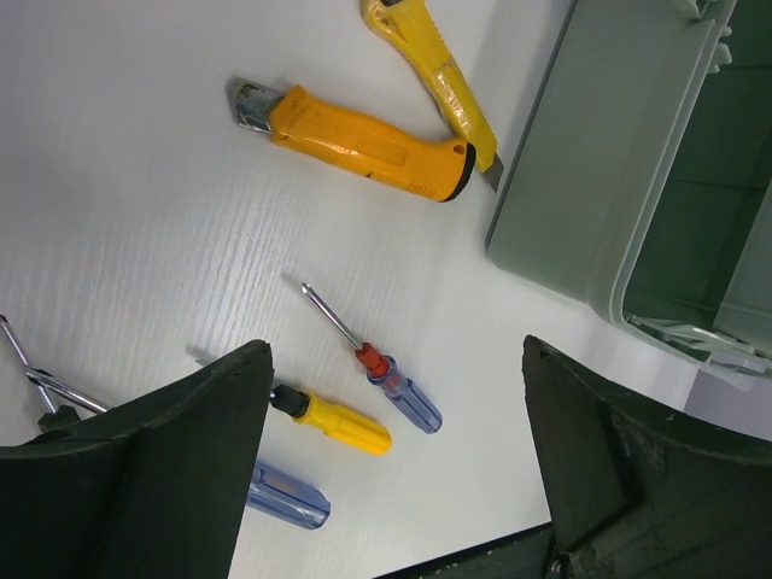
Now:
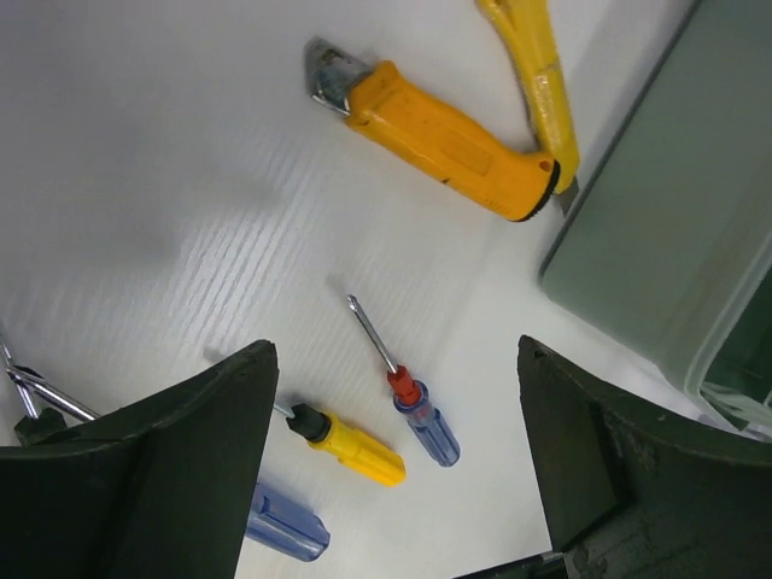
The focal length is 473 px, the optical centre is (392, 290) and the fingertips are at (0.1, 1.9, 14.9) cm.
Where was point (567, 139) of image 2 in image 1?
[478, 123]
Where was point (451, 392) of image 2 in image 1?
[431, 365]
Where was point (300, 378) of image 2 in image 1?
[278, 363]
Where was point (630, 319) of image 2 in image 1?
[561, 268]
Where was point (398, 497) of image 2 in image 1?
[389, 465]
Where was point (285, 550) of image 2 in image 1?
[288, 518]
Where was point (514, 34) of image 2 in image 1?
[406, 44]
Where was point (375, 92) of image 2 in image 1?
[288, 112]
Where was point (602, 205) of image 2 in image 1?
[527, 176]
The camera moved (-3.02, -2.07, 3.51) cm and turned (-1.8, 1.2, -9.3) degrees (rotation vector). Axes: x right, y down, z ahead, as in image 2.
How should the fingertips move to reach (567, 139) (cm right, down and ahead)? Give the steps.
Match in image 1: (478, 123)
Lens distortion: small
Corrected for the turn = (478, 123) rotated by (1.8, -1.2, 9.3) degrees = (496, 122)
Shift in x = 496 - 567 = -71 px
Pixels from centre = 496 - 392 = 104 px
Depth = (focal length * move right - pixels from centre * move ahead) / shift = (473 * (-3.02) - 104 * 3.51) / (-71) = (-1428.46 - 365.04) / (-71) = -1793.5 / (-71) = 25.3 cm
Right of the camera = (x - centre x) * depth / focal length = (567 - 392) * 25.3 / 473 = 9.4 cm
Down from the camera = (y - centre y) * depth / focal length = (139 - 290) * 25.3 / 473 = -8.1 cm
Offset = (right, down, depth) - fingertips = (9.4, -8.1, 25.3) - (0.1, 1.9, 14.9) = (9.3, -10.0, 10.4) cm
Between the fingers? no
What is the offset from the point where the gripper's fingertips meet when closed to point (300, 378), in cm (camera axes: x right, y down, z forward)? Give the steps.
Match in image 1: (278, 363)
Lens distortion: small
Corrected for the turn = (278, 363) rotated by (1.8, -1.2, 9.3) degrees = (259, 328)
Shift in y = 328 - 378 = -50 px
Pixels from centre = 328 - 290 = 38 px
Depth = (focal length * move down - pixels from centre * move ahead) / shift = (473 * (-2.07) - 38 * 3.51) / (-50) = (-979.11 - 133.38) / (-50) = -1112.49 / (-50) = 22.2 cm
Right of the camera = (x - centre x) * depth / focal length = (300 - 392) * 22.2 / 473 = -4.3 cm
Down from the camera = (y - centre y) * depth / focal length = (378 - 290) * 22.2 / 473 = 4.1 cm
Offset = (right, down, depth) - fingertips = (-4.3, 4.1, 22.2) - (0.1, 1.9, 14.9) = (-4.4, 2.2, 7.3) cm
Between the fingers? no
